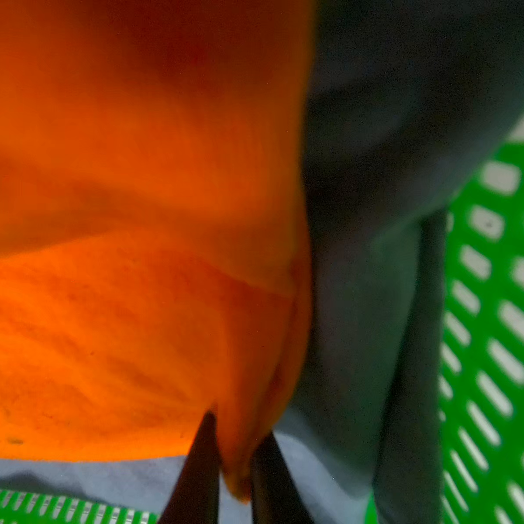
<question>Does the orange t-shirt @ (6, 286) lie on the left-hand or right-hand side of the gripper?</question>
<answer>left</answer>
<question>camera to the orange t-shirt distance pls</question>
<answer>8.5 centimetres</answer>
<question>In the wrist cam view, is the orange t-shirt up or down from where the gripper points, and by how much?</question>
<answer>up: 4.4 centimetres</answer>
